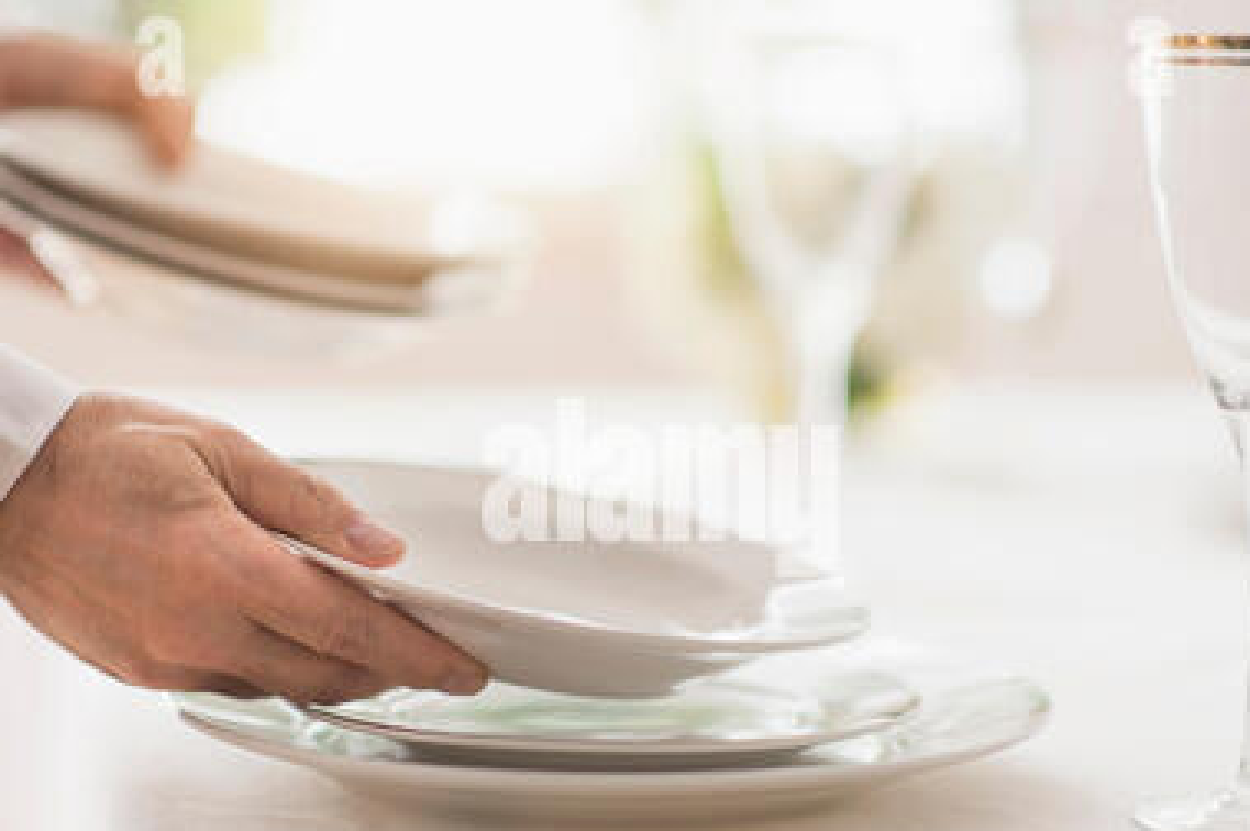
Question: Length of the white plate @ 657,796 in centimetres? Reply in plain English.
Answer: Judging from the image, the white plate @ 657,796 is about 25.6 centimeters long.

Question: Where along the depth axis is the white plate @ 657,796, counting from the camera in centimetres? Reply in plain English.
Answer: The white plate @ 657,796 lies at roughly 101.3 centimeters from the camera.

